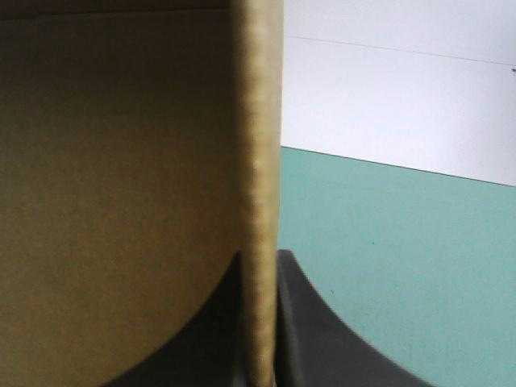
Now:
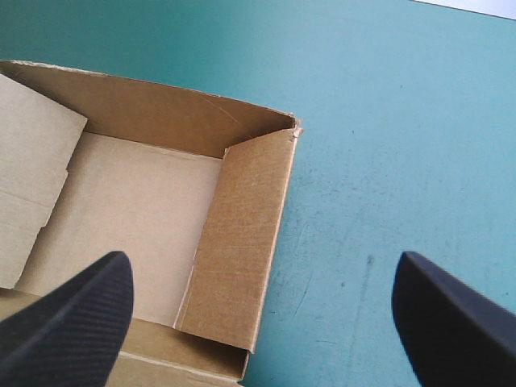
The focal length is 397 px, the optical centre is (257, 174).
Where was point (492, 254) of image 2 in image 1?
out of view
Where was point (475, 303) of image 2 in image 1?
on the gripper
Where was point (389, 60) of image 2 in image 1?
[361, 217]
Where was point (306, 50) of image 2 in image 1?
[285, 208]
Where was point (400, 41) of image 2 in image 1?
[369, 200]
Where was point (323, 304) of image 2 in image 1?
out of view
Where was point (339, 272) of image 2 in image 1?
out of view
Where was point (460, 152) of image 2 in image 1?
[439, 310]
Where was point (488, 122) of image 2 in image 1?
[461, 277]
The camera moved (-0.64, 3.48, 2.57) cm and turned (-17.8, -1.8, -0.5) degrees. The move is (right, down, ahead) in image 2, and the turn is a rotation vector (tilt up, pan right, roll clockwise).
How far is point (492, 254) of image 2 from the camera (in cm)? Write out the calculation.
In image 1: out of view, so can't triangulate
Depth by eye ≈ 40.3 cm
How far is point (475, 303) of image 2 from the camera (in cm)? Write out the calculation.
In image 1: it moves with the camera, so can't triangulate
Depth by eye ≈ 8.9 cm
